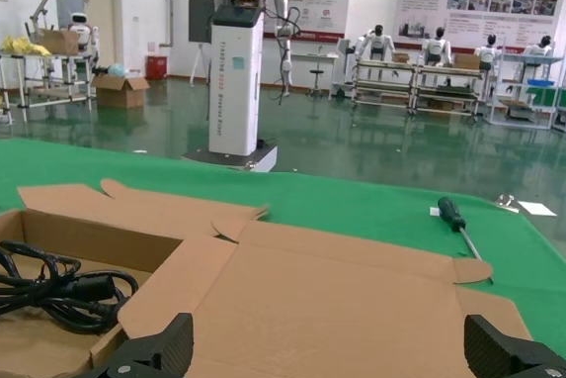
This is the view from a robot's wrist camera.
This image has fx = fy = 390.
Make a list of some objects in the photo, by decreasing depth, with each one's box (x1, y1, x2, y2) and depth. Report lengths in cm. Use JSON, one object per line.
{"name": "red bin", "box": [146, 55, 167, 80], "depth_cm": 698.2}
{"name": "white humanoid robot", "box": [356, 25, 394, 80], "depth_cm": 628.2}
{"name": "white humanoid robot", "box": [420, 28, 452, 85], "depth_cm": 613.8}
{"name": "brown cardboard box", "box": [453, 53, 480, 70], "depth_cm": 610.7}
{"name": "white humanoid robot", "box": [474, 35, 502, 100], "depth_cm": 588.6}
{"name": "brown cardboard box", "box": [92, 74, 149, 108], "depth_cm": 513.0}
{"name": "white robot", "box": [69, 13, 100, 66], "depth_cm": 497.2}
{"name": "brown cardboard box", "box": [39, 30, 79, 55], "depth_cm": 447.8}
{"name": "screwdriver", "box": [438, 197, 482, 260], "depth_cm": 66.1}

